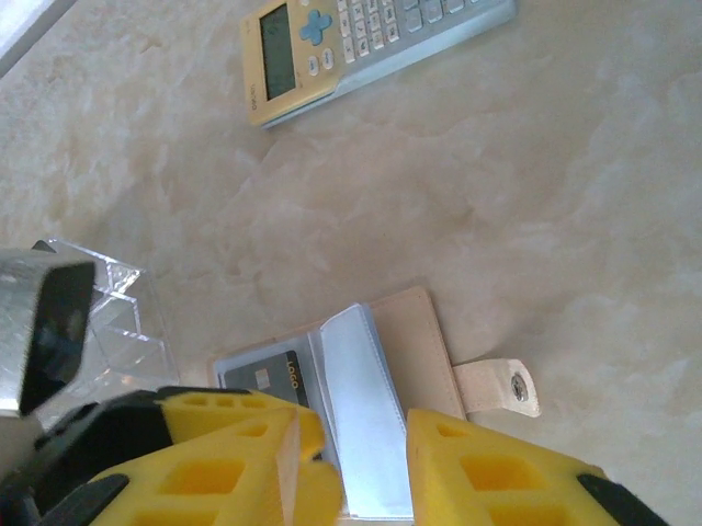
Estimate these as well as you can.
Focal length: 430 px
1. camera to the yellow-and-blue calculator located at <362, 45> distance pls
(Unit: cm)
It's roughly 23.0 centimeters from the lens.
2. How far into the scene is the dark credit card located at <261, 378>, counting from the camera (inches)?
9.9 inches, roughly.
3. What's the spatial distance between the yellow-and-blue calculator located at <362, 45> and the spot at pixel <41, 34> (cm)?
About 43.8 centimeters apart.
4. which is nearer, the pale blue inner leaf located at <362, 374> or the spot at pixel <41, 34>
The pale blue inner leaf located at <362, 374> is in front.
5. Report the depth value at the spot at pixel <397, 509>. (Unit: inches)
About 7.8 inches.
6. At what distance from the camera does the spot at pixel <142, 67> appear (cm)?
It's 36.1 centimeters away.
